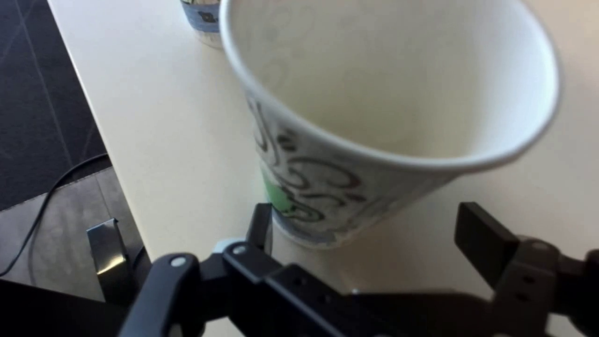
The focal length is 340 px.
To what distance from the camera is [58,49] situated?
1.351 meters

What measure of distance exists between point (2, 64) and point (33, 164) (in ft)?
1.593

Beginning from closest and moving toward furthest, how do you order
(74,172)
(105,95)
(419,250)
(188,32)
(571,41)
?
(419,250)
(105,95)
(188,32)
(571,41)
(74,172)

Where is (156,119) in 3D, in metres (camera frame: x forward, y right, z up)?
(0.204, -0.086, 0.031)

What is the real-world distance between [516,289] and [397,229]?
10.2cm

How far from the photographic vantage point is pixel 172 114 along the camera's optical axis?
0.677 feet

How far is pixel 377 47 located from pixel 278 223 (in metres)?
0.098

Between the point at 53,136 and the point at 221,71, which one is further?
the point at 53,136

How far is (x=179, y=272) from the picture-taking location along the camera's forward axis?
0.096 meters

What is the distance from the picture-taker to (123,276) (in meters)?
0.877

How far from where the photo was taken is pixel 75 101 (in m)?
1.254

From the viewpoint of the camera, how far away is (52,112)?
122.6 cm

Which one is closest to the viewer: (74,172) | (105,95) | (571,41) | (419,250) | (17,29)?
(419,250)

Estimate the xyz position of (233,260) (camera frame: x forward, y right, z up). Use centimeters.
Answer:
(10.4, -2.1, -2.7)

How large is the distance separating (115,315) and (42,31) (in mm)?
1300

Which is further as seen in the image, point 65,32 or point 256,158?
point 65,32

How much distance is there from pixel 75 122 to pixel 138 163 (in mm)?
1258

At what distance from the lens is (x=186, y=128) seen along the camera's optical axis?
0.203m

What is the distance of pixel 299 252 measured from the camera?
17.8 cm

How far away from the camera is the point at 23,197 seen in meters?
1.081

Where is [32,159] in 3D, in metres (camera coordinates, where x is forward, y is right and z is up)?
(1.140, -0.891, 0.038)

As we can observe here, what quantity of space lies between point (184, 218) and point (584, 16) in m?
0.345

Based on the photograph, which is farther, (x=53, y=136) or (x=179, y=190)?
(x=53, y=136)
